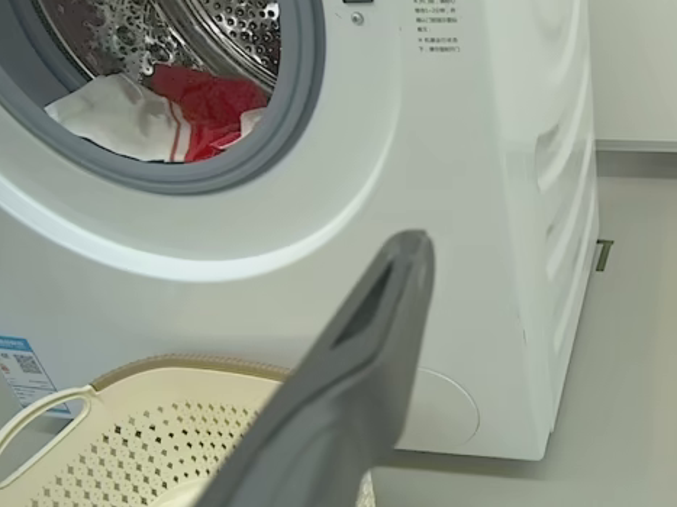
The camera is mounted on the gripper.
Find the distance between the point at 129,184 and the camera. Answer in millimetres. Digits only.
670

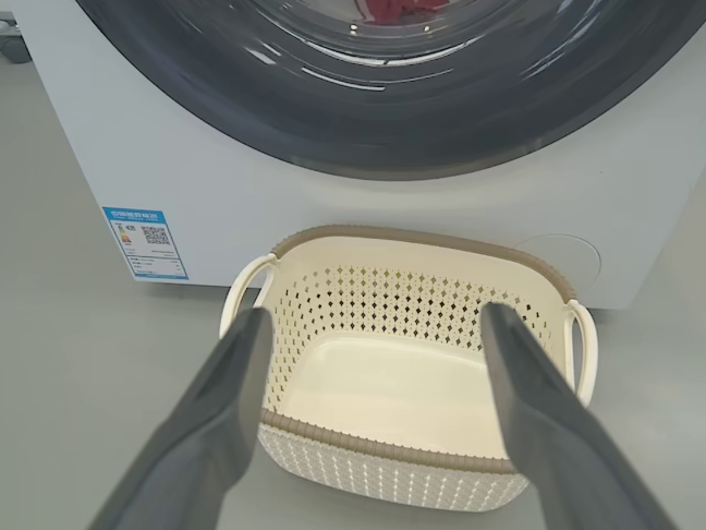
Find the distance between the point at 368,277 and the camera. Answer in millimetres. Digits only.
538

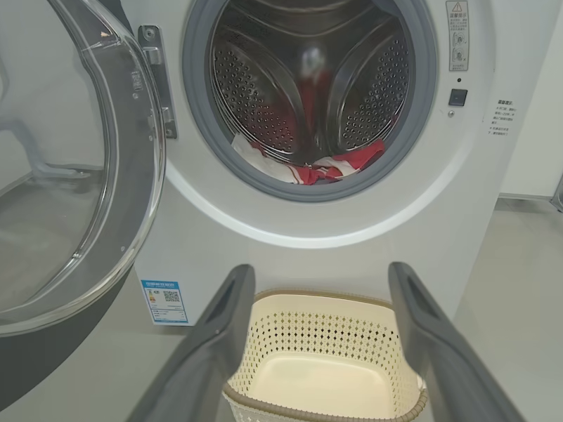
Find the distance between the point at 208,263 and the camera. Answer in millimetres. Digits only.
570

